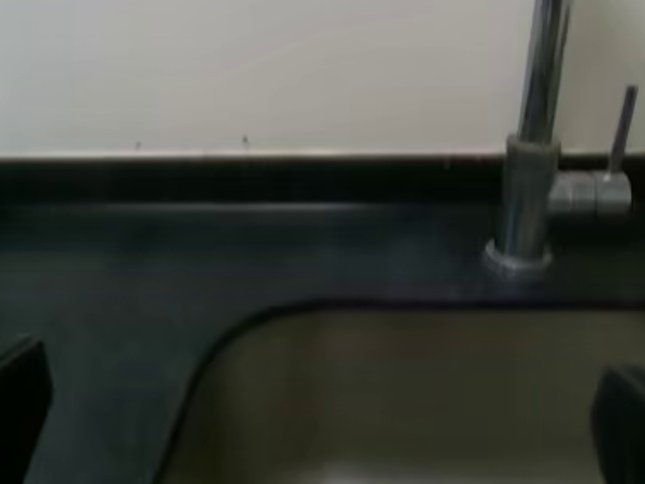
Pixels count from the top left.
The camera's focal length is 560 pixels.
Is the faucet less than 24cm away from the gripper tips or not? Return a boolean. False
